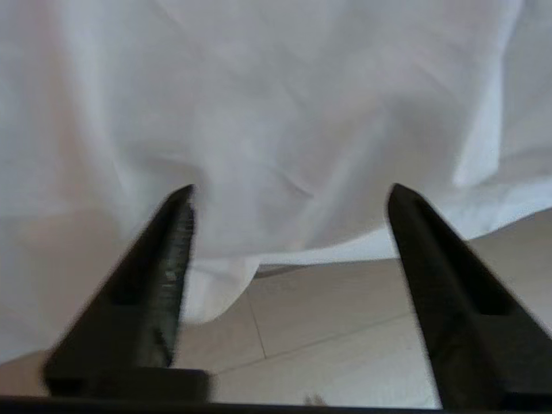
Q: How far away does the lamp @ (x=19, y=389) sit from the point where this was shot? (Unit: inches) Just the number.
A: no lamp visible
Q: At which pixel can you see the floor, and how far away, in inches?
A: (x=338, y=333), 24.4 inches
